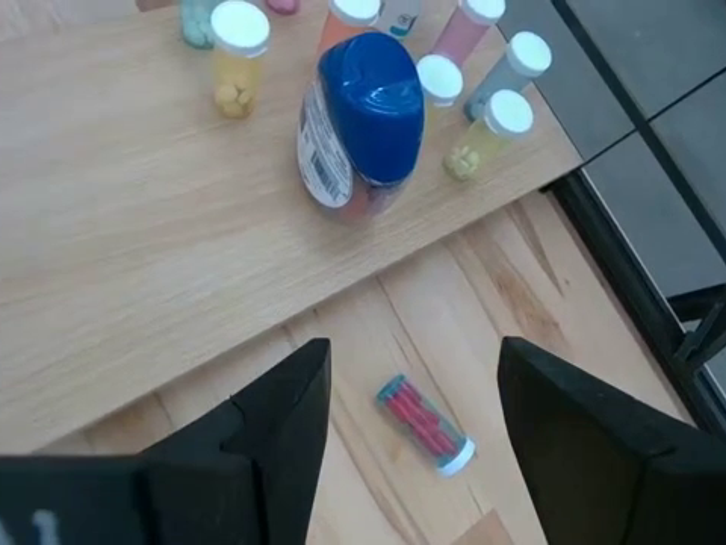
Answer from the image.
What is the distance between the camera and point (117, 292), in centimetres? approx. 23.8 cm
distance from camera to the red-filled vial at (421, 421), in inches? approx. 11.6 in
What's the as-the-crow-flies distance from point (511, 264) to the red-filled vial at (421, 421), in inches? approx. 5.6 in
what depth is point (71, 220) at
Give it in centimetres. approx. 24.1 cm
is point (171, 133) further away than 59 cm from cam no
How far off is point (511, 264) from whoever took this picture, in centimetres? approx. 36.5 cm
